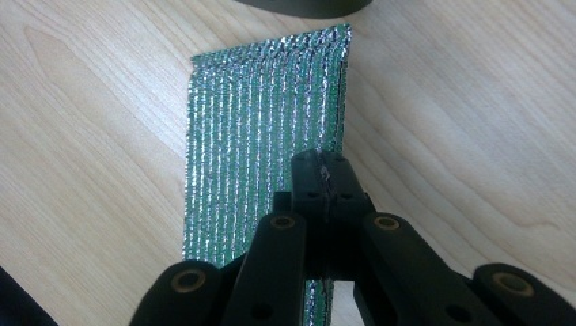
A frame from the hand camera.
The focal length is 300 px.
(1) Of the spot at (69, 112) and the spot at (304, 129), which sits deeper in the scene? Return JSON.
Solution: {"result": "spot at (69, 112)"}
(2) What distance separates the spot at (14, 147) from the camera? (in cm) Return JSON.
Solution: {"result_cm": 18.0}
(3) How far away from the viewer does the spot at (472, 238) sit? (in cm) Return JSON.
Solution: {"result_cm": 15.6}
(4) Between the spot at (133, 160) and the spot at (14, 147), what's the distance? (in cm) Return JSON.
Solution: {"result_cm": 7.8}
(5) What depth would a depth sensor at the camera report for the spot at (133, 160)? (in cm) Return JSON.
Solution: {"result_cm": 17.2}
